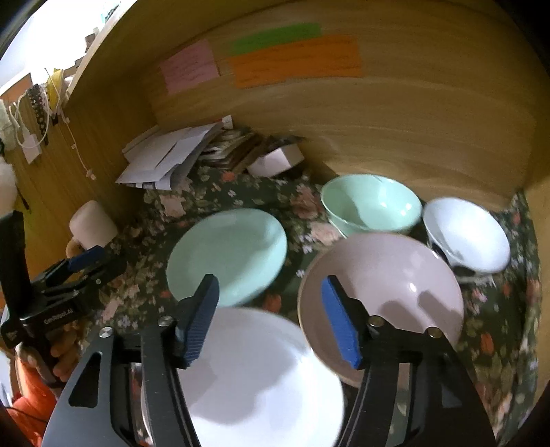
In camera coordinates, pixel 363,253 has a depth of 21.3 cm.
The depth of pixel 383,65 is 19.2 cm.
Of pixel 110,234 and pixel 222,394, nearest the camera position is pixel 222,394.
